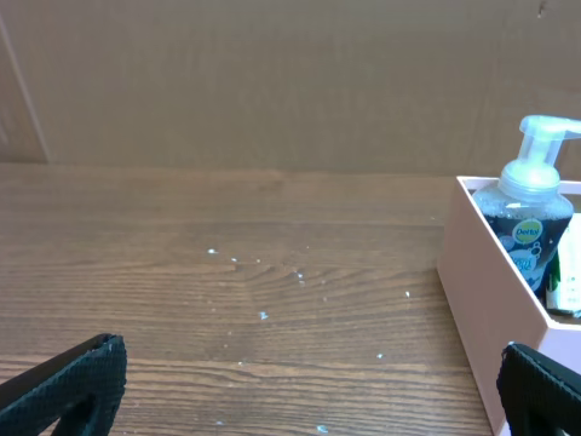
At what distance from the camera does pixel (482,105) appear, in cm? Number only.

55.3

Say the depth of pixel (108,171). I need it in cm. Number only.

62.0

Please report the distance between the lens and pixel (562,284). I need it in cm. Number only.

32.2

Let me check the distance from pixel (309,34) to pixel (562,284). I need it in cm. Number only.

41.5

Judge whether pixel (247,167) lies more than 100 cm away from the camera. True or false?

false

